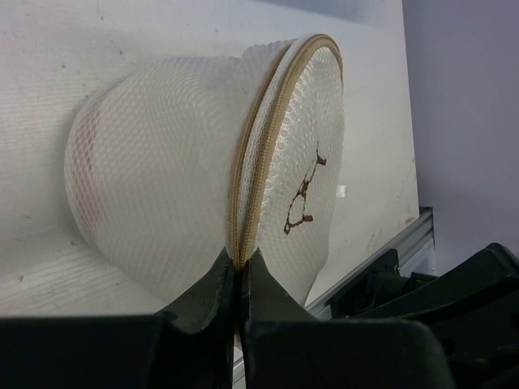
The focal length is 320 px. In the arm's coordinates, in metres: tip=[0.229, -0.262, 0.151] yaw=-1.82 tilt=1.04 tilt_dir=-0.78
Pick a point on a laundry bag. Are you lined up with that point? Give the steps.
Laundry bag: pixel (157, 194)
Where the gripper would land if it went straight down: (134, 226)
Offset right in the picture ~ -0.021 m, after correcting for the viewing angle (in raw pixels, the point is right of the landing spot)
Offset up in the picture ~ 0.026 m
Picture right, in the arm's axes = (cos(yaw), sin(yaw)) = (cos(-1.82), sin(-1.82)) = (-0.247, -0.969)
Picture up, in the arm's axes = (-sin(yaw), cos(yaw)) = (0.969, -0.247)
Move = offset right * picture right + offset up * picture up = -0.021 * (-0.247, -0.969) + 0.026 * (0.969, -0.247) = (0.030, 0.014) m
New position = tip + move = (0.229, -0.262) + (0.030, 0.014) = (0.259, -0.248) m
Distance to move = sqrt(0.030**2 + 0.014**2) = 0.033 m
Lined up (within 0.02 m)? 0.033 >= 0.02, so no
